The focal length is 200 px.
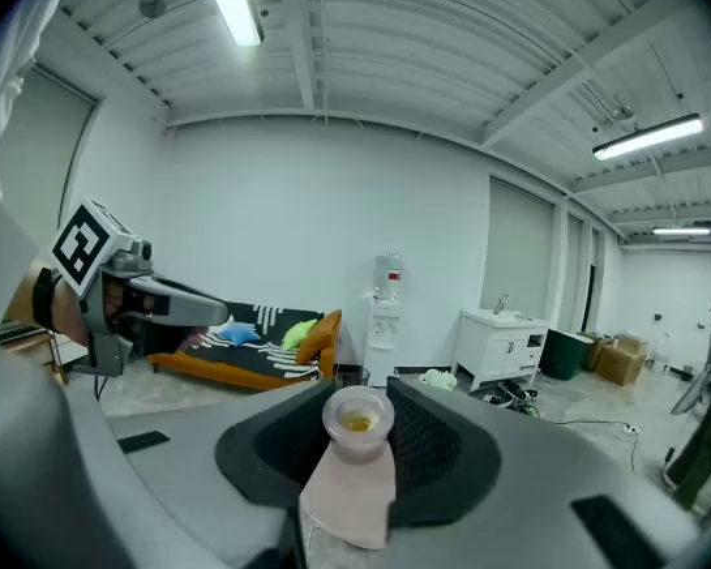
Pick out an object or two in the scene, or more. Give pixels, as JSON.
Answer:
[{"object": "small pale pink container", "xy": [351, 484]}]

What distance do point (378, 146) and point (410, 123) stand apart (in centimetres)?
41.5

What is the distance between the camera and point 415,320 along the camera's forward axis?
2.047 metres

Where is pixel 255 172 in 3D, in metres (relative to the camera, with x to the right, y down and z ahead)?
(-1.052, -1.149, 1.757)

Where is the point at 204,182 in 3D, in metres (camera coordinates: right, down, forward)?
(-1.676, -1.110, 1.718)

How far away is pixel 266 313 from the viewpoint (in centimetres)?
185.0

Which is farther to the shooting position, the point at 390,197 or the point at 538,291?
the point at 538,291

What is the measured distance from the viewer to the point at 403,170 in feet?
6.106

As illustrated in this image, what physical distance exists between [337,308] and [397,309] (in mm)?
609

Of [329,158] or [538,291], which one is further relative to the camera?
[538,291]

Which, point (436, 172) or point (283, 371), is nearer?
point (283, 371)

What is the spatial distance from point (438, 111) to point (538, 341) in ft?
9.366

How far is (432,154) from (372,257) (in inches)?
54.00

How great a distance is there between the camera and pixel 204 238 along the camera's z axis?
1.789m

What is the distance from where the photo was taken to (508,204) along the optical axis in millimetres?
2173

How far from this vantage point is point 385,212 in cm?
189.7

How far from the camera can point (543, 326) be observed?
1710 mm

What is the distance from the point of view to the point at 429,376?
0.685 metres
